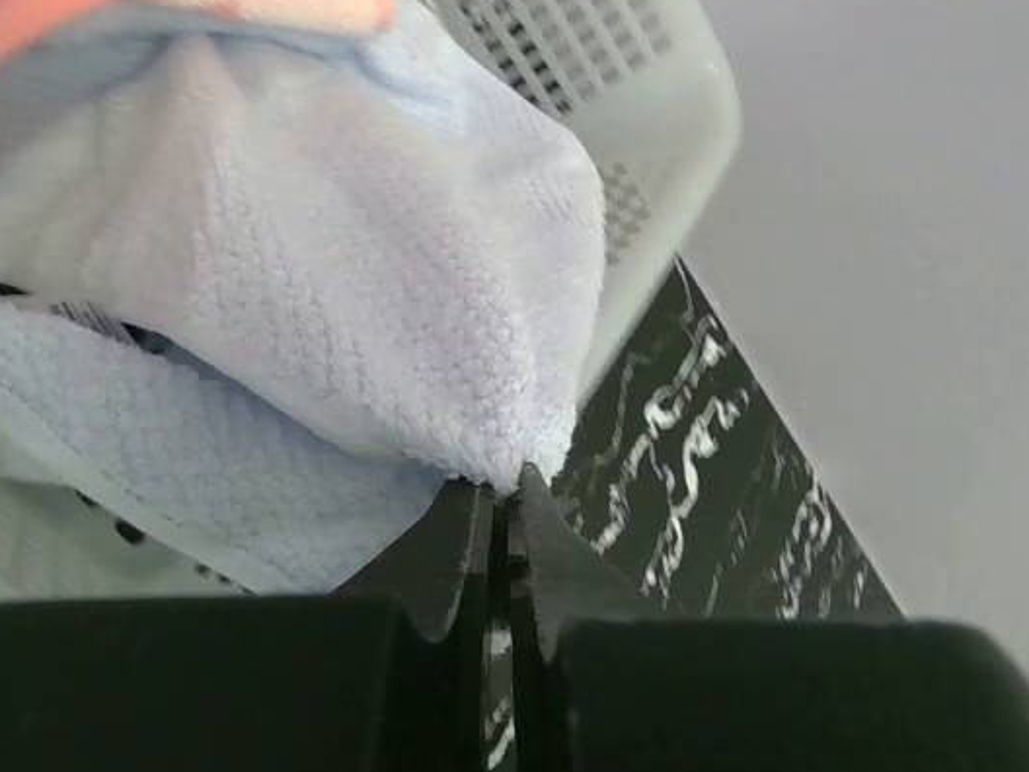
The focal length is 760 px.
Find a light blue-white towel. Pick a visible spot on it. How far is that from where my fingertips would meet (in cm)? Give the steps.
Where the fingertips would meet: pixel (503, 486), depth ≈ 14.9 cm
Light blue-white towel: pixel (347, 223), depth ≈ 15.5 cm
Forward = object depth − fingertip depth = 15.5 − 14.9 = 0.6 cm
Right of the fingertips ≈ -3.2 cm
Down from the fingertips ≈ -5.3 cm
Straight-line distance = √(forward² + right² + down²) = √(0.6² + (-3.2)² + (-5.3)²) = 6.2 cm
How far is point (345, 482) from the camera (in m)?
0.16
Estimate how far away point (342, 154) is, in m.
0.16
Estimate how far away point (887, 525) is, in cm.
56.6
